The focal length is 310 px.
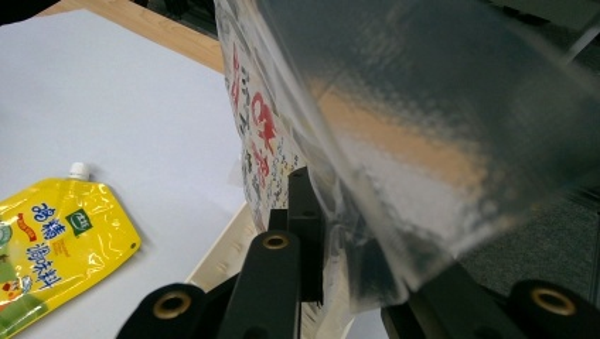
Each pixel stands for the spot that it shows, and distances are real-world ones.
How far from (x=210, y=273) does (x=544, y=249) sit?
122.2cm

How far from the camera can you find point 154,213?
368mm

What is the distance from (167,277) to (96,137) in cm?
22.5

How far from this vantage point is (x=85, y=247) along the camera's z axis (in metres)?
0.33

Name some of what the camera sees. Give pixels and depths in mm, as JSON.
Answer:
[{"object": "pouch", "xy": [55, 233], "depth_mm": 341}]

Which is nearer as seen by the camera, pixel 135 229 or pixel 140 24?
pixel 135 229

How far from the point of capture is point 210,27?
1534 millimetres

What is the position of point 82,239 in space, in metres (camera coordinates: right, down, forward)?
(-0.239, 0.077, 0.337)

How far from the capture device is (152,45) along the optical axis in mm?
510

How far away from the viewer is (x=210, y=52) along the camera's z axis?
0.52 m

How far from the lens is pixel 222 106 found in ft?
1.49

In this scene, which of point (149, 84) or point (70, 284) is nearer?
point (70, 284)

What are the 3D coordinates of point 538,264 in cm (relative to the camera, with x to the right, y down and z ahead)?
(81.2, 32.5, 103.7)

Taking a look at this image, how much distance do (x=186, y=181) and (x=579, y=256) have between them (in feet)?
4.36

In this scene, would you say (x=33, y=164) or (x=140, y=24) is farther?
(x=140, y=24)

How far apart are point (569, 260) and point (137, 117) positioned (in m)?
1.37

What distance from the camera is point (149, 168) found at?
39.8cm

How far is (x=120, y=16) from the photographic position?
1.873 ft
